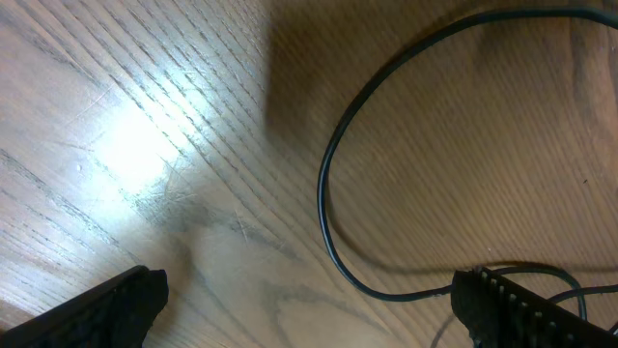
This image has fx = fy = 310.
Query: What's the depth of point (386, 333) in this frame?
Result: 245 millimeters
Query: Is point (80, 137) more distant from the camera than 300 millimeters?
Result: No
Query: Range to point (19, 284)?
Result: 199 millimeters
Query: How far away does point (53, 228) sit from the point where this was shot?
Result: 183 millimeters
